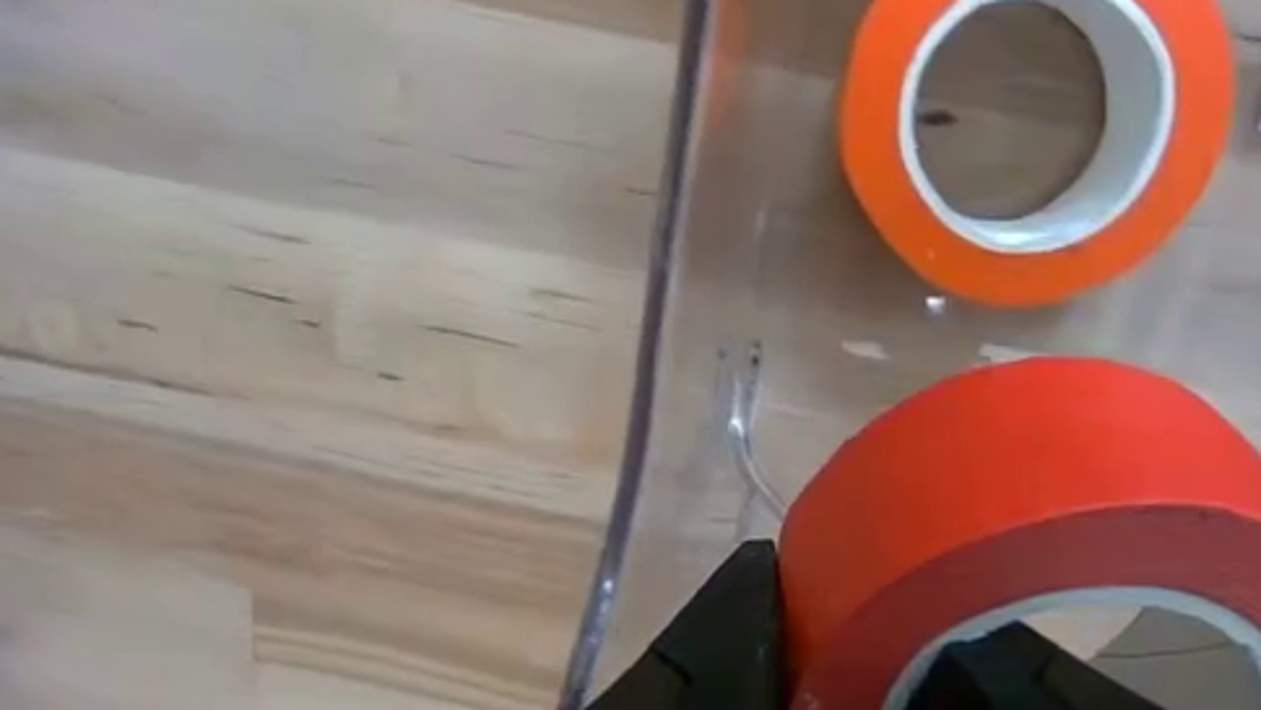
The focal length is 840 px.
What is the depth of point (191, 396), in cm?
18.9
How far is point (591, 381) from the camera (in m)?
0.18
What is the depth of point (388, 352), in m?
0.18
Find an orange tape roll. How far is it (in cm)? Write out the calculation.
Location: (1020, 261)
Opposite edges: (841, 133), (1228, 133)
Apparent span = 1228 - 841 = 387 px
Physical span ≈ 6.1 cm
Distance = focal length * physical span / apparent span = 840 * 6.1 / 387 = 13.2 cm
